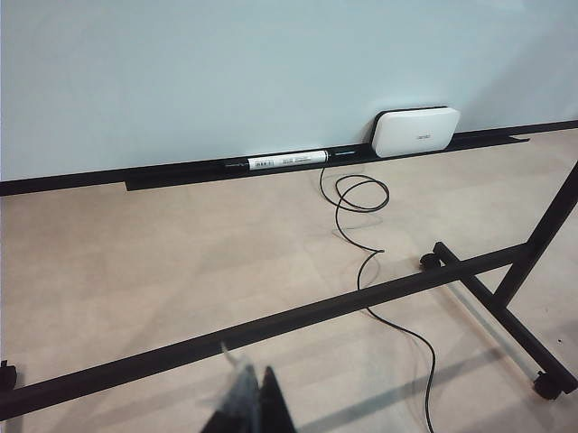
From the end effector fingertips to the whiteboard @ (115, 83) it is 37.9 cm.
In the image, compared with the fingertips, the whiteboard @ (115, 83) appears higher.
